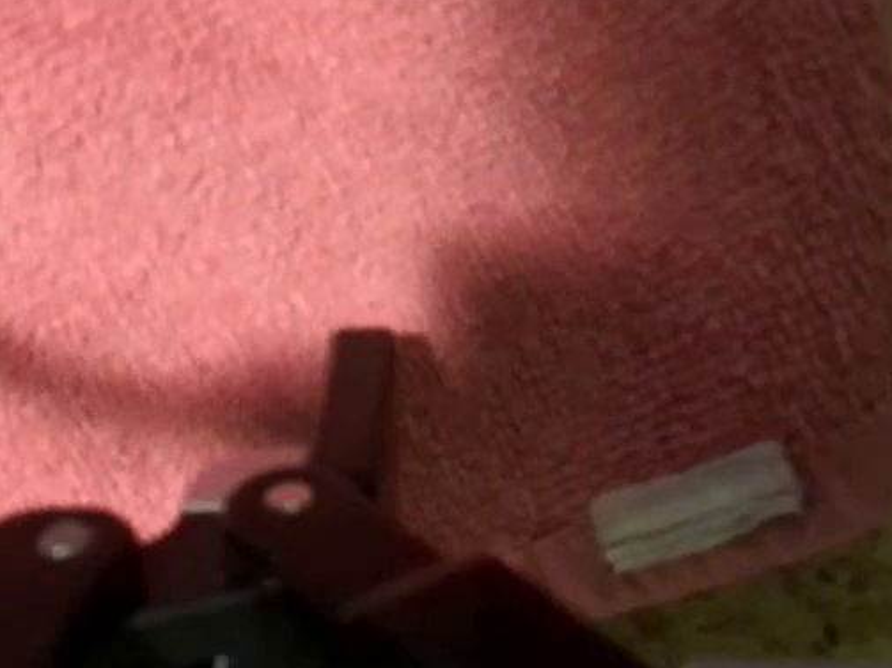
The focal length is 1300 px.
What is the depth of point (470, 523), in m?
0.174
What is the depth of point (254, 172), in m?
0.169
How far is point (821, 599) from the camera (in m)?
0.179
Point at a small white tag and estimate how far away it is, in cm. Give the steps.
Position in the image: (699, 509)
Endpoints: (685, 469), (712, 552)
Apparent size = √((712 − 685)² + (552 − 469)²) = 87 px
True size ≈ 1.0 cm
Distance from the camera = focal length × true size ÷ apparent size = 1300 × 1.0 ÷ 87 = 14.9 cm
